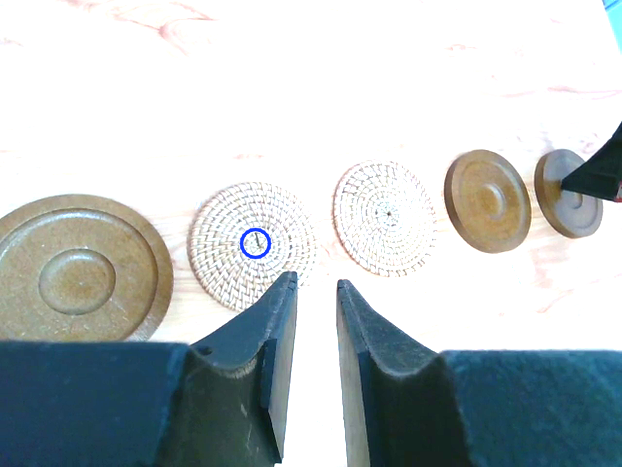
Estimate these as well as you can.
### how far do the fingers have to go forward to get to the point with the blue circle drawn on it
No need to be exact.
10 cm

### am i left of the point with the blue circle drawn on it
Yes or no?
no

